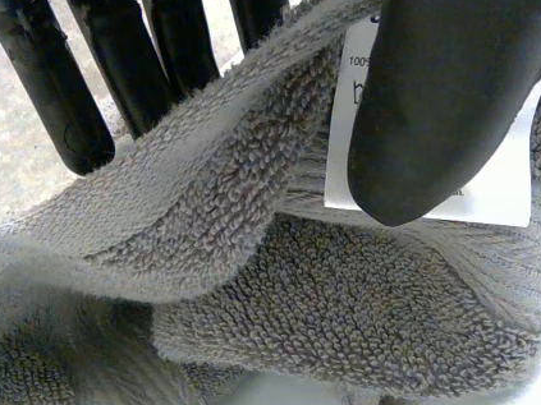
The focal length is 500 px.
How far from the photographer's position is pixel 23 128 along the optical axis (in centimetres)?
59.4

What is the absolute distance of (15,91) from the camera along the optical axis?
0.58m

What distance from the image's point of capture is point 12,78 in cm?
58.1

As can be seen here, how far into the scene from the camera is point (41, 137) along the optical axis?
0.61 metres

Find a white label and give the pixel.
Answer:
[501, 192]
